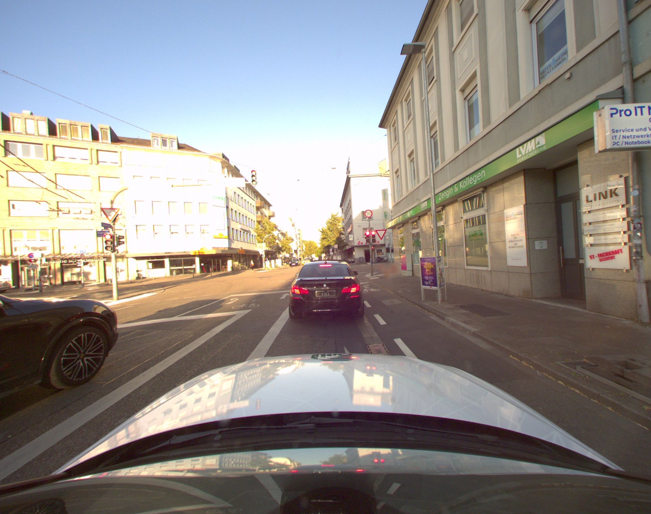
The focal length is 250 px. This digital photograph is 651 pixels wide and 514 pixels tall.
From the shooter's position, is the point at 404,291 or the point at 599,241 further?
the point at 404,291

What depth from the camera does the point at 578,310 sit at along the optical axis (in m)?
5.00

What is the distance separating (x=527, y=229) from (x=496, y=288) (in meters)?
2.07

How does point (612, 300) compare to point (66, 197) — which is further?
point (66, 197)

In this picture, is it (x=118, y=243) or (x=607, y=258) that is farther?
(x=118, y=243)

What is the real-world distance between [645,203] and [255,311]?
8377 mm

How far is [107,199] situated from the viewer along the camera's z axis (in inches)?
1213

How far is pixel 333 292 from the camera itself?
18.7 ft

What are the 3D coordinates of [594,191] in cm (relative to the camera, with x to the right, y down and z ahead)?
(501, -121, 468)

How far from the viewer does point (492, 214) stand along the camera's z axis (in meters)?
7.62

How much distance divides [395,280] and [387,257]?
3404 centimetres

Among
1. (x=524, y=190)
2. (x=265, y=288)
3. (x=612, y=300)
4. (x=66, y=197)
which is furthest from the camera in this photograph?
(x=66, y=197)

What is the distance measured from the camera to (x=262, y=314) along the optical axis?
23.3 ft

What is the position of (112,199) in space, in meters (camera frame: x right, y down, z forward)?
(-25.72, -6.91, 31.03)

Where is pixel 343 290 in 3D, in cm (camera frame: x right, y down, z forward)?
(42, 75, 578)

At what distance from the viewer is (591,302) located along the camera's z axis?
4854 millimetres

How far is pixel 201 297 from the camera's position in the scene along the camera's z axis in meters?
11.4

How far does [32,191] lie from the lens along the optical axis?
28224 millimetres

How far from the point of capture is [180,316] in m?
7.13

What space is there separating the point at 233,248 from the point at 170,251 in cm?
881

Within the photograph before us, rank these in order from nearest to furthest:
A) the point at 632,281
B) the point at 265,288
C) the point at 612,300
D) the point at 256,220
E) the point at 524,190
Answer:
1. the point at 632,281
2. the point at 612,300
3. the point at 524,190
4. the point at 265,288
5. the point at 256,220

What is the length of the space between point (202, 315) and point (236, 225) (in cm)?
3680

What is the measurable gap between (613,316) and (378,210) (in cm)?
4361
